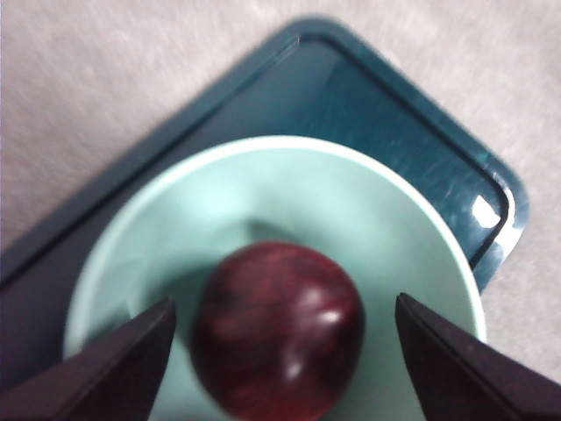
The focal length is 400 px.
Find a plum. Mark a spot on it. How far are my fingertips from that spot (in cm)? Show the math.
Where the fingertips would meet: pixel (290, 306), depth ≈ 12.3 cm
Plum: pixel (276, 330), depth ≈ 11.4 cm
Ahead = object depth − fingertip depth = 11.4 − 12.3 = -0.9 cm
Right of the fingertips ≈ -0.4 cm
Down from the fingertips ≈ 0.4 cm
Straight-line distance = √(ahead² + right² + down²) = √((-0.9)² + (-0.4)² + 0.4²) = 1.1 cm
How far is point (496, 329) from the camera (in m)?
0.193
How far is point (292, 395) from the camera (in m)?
0.113
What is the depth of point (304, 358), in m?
0.113
